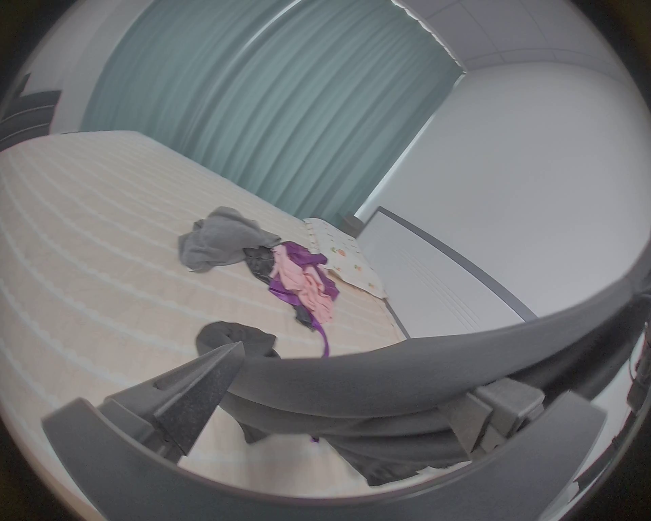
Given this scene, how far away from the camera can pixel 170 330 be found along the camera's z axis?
0.713ft

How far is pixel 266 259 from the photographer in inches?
20.17

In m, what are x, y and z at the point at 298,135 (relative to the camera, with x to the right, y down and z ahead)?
(-0.220, -1.037, 1.269)

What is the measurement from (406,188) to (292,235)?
37.53 inches

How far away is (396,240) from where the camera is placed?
3.485ft

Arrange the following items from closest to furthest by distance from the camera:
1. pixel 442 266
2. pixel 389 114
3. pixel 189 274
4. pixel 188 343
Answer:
pixel 188 343
pixel 189 274
pixel 442 266
pixel 389 114

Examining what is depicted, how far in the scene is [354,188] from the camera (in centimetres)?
161.4

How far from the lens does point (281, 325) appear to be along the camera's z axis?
1.300 feet

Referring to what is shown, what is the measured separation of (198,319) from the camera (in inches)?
10.61

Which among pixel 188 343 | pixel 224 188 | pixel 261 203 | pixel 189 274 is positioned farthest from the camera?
pixel 261 203

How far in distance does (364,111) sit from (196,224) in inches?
63.16

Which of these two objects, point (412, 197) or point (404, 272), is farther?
point (412, 197)

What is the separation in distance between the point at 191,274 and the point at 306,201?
1.399 m

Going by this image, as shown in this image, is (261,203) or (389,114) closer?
(261,203)

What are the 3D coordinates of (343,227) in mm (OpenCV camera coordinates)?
(176, -308, 1604)

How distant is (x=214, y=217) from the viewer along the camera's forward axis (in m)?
0.409

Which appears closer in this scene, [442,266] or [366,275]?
[442,266]

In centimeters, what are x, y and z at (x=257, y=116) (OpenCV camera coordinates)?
(-54.4, -116.4, 111.7)

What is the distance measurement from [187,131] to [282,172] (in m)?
0.943

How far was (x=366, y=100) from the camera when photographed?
117.9cm

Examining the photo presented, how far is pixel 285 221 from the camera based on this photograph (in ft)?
3.476

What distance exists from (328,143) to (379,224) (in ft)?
2.733

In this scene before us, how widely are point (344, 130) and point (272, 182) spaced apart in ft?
2.547
